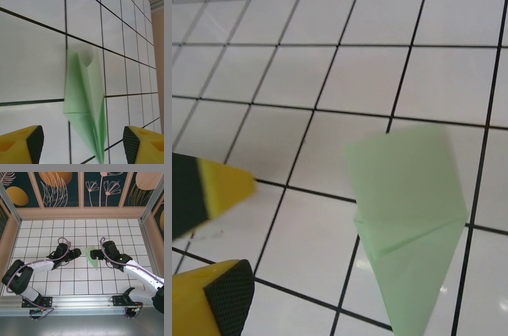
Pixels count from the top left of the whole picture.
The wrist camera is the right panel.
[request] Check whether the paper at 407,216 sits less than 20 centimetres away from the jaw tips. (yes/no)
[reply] Yes.
